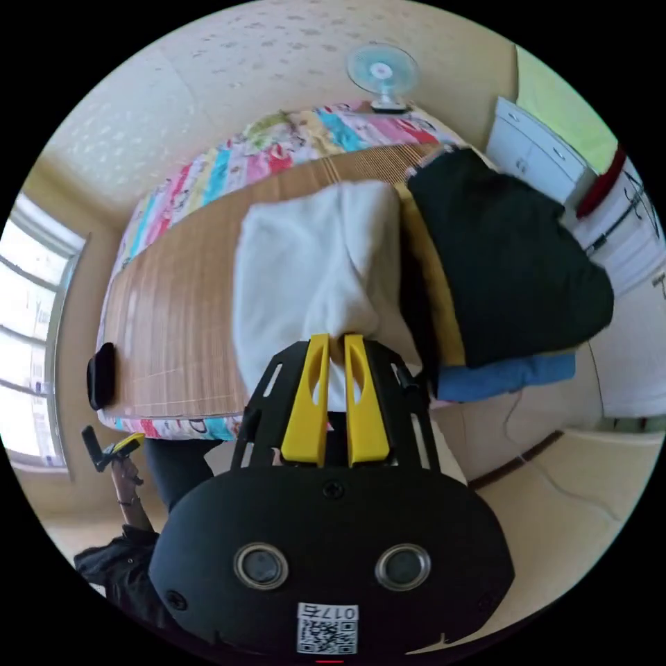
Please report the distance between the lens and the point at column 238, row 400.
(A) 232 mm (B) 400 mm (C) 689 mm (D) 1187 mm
B
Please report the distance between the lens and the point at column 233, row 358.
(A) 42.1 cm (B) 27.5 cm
A
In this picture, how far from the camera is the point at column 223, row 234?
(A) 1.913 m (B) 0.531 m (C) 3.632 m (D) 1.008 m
B
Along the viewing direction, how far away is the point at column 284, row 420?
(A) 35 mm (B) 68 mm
B
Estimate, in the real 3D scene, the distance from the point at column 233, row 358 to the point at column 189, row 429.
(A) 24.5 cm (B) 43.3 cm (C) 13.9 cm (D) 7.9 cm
A
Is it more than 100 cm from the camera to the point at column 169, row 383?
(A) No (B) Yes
A
